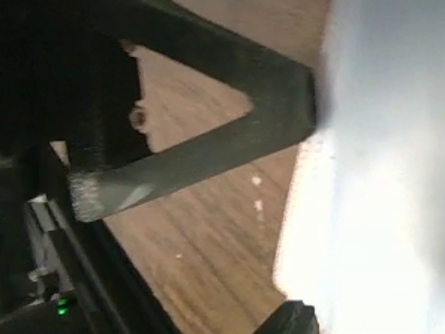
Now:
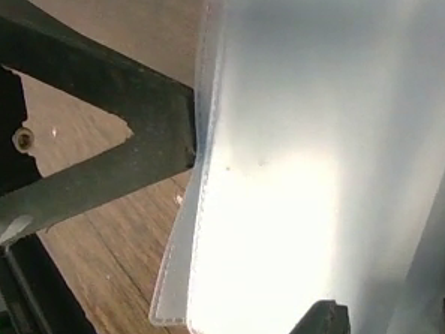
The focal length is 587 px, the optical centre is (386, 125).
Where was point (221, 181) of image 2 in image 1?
[314, 156]
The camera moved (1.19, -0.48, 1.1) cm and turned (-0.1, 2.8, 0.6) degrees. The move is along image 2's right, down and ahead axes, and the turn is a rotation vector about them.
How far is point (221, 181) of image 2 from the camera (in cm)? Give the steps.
Same point in image 1: (314, 156)
Lens distortion: small
With the camera's turn undone = (314, 156) rotated by (0.1, -2.8, -0.6) degrees = (285, 156)
Disparity in x = 285 - 221 = 64 px
Pixels from centre = 285 - 386 = -101 px
Depth = (focal length * move right - pixels from centre * move ahead) / disparity = (587 * 1.19 - (-101) * 1.1) / 64 = (698.53 - (-111.1)) / 64 = 809.63 / 64 = 12.7 cm
